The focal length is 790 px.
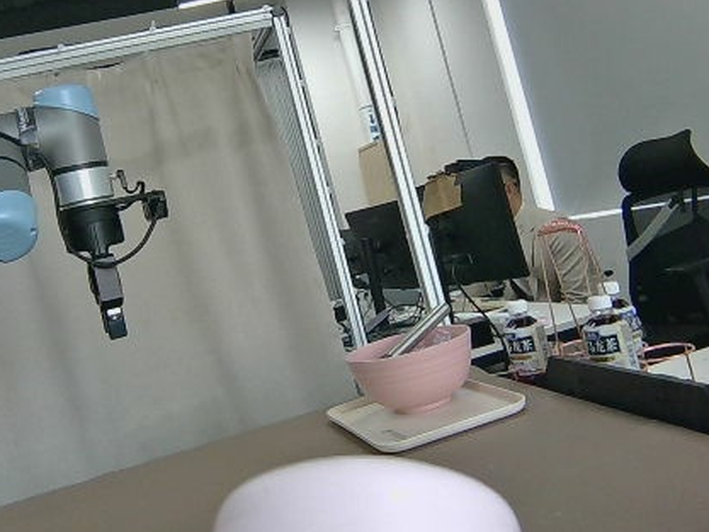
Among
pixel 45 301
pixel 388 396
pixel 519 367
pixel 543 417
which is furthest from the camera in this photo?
pixel 45 301

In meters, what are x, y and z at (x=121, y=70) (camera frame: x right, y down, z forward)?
(-0.589, -0.494, 1.925)

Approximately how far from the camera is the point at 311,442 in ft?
3.849

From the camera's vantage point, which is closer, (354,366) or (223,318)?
(354,366)

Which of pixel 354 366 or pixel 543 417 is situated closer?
pixel 543 417

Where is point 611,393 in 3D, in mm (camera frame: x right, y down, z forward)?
(314, 155, 1009)

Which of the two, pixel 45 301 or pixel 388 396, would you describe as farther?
pixel 45 301

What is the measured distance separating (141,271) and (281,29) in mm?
730

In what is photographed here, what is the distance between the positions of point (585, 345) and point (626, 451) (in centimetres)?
30.6

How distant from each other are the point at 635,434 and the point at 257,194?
4.250 ft

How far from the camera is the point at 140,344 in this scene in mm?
1908

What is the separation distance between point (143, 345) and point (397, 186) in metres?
0.836

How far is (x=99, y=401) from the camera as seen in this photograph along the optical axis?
6.137ft

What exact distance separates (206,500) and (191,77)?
1.245 meters

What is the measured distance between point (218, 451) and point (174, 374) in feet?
2.293

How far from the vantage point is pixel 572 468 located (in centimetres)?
83.7

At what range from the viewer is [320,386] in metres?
2.018

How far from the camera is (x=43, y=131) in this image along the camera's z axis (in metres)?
0.909

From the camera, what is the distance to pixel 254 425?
1.970 metres

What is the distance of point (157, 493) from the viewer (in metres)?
1.103

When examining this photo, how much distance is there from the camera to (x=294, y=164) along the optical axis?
2.087 metres

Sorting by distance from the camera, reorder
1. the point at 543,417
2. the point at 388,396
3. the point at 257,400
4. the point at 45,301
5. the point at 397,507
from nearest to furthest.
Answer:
1. the point at 397,507
2. the point at 543,417
3. the point at 388,396
4. the point at 45,301
5. the point at 257,400

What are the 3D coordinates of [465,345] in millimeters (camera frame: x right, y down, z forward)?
(164, 119, 1207)
